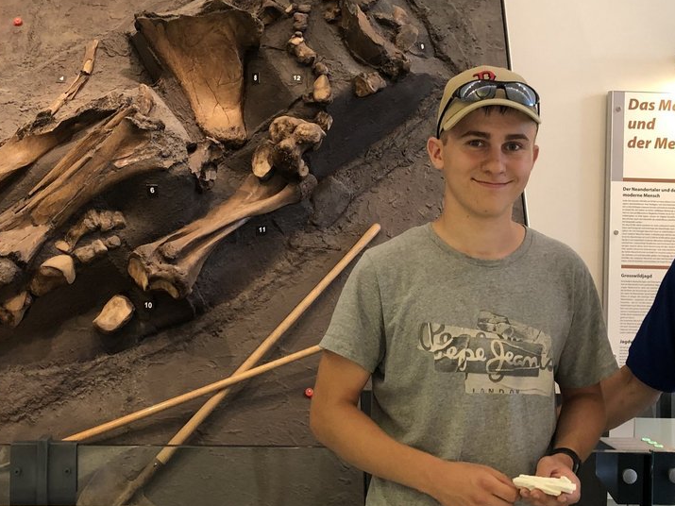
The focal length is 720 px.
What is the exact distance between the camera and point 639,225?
3.53 meters

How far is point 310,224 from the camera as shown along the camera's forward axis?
3.29 m

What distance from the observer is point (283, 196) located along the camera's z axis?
10.4 ft

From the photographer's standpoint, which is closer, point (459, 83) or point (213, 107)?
point (459, 83)

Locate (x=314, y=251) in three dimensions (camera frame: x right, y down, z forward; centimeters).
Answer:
(-11, -1, 327)

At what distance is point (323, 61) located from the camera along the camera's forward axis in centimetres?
328

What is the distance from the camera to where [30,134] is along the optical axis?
310 centimetres

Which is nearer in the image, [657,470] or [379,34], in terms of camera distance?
[657,470]

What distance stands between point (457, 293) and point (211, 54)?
7.34 feet

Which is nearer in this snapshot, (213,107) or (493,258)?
(493,258)

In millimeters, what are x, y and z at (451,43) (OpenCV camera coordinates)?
(549, -1012, 3498)

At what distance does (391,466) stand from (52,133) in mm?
2387

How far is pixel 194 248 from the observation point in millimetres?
3040

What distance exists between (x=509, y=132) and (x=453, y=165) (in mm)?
125

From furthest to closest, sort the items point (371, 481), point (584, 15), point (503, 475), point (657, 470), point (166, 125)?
point (584, 15), point (166, 125), point (657, 470), point (371, 481), point (503, 475)

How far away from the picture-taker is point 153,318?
10.2 feet

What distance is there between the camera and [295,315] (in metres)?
3.17

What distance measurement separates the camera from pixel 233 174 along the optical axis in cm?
327

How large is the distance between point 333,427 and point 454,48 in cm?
254

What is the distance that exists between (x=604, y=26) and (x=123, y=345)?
2765 mm

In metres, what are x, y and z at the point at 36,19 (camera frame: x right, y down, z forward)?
(-1.43, -1.11, 3.35)

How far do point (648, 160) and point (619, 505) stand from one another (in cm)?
218

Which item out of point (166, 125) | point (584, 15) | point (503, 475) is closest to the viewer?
point (503, 475)
